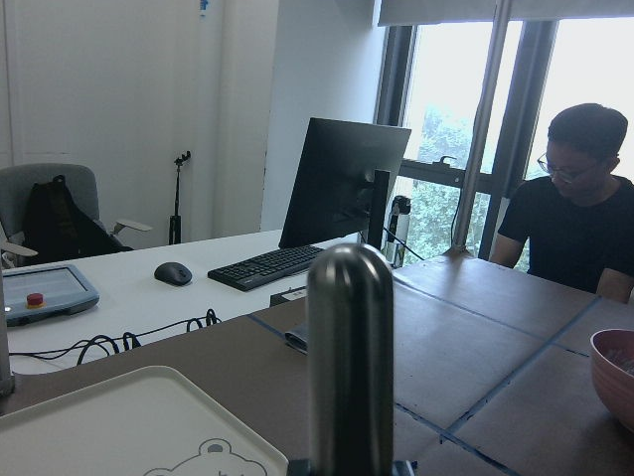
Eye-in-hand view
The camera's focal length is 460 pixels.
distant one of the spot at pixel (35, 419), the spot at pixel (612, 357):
the spot at pixel (612, 357)
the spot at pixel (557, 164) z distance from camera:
134 centimeters
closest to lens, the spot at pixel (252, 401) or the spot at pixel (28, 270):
the spot at pixel (252, 401)
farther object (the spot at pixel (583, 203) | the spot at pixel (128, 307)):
the spot at pixel (583, 203)
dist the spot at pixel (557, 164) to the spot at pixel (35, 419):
137 centimeters
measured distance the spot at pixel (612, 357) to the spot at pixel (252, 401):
54 centimeters
